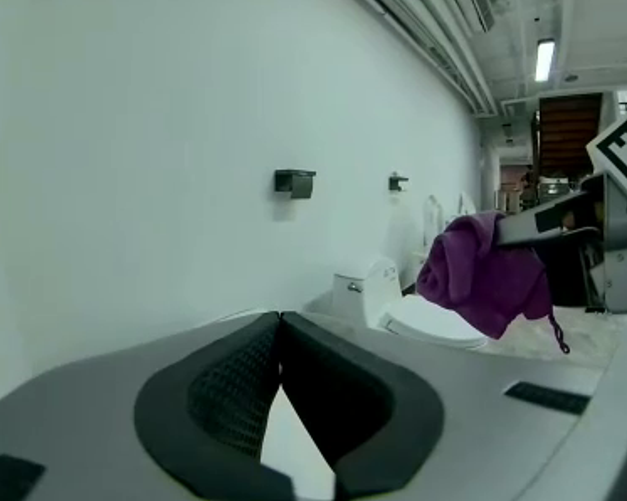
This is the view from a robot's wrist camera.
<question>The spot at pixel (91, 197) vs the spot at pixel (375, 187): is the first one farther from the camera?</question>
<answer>no</answer>
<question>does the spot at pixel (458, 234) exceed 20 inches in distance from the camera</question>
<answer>no</answer>
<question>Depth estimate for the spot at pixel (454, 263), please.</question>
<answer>roughly 10.3 inches</answer>
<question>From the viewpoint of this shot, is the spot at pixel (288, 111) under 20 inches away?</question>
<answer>no</answer>
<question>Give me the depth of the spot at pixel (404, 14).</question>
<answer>roughly 65.5 inches</answer>
